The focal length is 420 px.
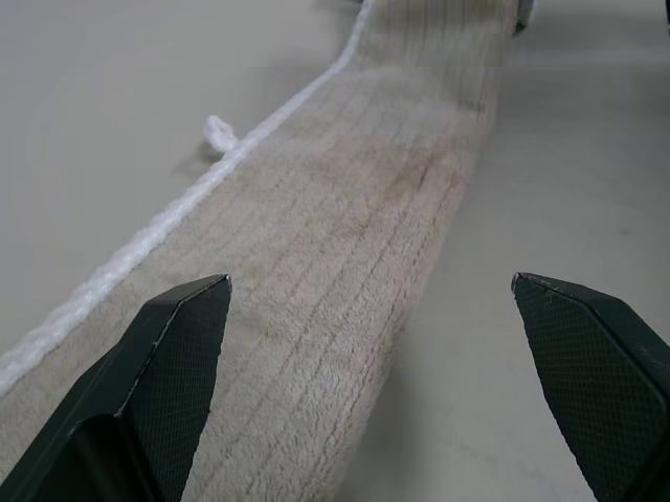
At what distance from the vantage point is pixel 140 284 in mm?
164

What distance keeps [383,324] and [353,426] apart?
0.04 meters

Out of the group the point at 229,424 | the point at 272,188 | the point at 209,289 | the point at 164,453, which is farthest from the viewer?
the point at 272,188

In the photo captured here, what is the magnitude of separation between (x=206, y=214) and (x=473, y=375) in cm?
13.1

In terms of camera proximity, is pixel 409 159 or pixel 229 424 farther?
pixel 409 159

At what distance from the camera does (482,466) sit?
12.6 cm

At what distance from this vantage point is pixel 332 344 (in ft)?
0.47

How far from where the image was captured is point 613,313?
0.07 m

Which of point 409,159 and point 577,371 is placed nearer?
point 577,371

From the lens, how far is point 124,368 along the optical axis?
0.06 m

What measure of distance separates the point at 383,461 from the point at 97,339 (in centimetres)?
10.8

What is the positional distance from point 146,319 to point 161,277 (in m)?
0.10

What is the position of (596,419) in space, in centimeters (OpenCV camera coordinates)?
(4.5, 2.9, 7.0)

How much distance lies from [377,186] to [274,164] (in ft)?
0.18

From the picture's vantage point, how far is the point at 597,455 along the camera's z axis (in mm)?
70

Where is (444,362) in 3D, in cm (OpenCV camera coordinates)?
(3.9, 3.9, 14.6)

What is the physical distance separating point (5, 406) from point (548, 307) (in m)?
0.17

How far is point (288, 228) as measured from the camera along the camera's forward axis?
178 mm

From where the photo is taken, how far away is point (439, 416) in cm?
13.5

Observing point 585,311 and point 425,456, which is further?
point 425,456

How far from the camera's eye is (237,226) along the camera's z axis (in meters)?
0.18

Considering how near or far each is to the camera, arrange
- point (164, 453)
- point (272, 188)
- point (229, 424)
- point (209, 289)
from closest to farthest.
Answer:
point (164, 453) < point (209, 289) < point (229, 424) < point (272, 188)

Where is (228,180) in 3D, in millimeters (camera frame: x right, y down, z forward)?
(-53, -36, 204)
